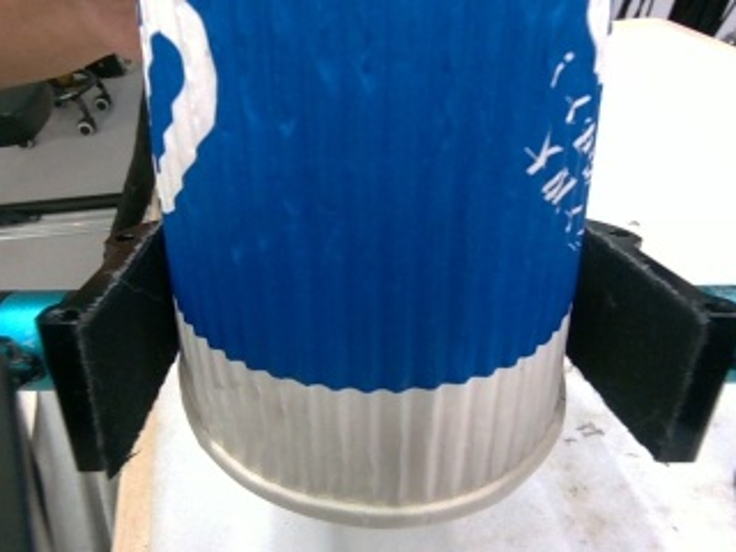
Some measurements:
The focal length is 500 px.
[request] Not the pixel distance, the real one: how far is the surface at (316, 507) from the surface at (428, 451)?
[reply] 21 millimetres or so.
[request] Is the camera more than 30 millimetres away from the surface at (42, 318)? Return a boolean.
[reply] True
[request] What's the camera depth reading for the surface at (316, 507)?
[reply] Looks like 82 millimetres.
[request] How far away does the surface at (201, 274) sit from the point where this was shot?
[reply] The camera is 75 millimetres from the surface at (201, 274).
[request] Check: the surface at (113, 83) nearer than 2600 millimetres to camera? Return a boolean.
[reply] True
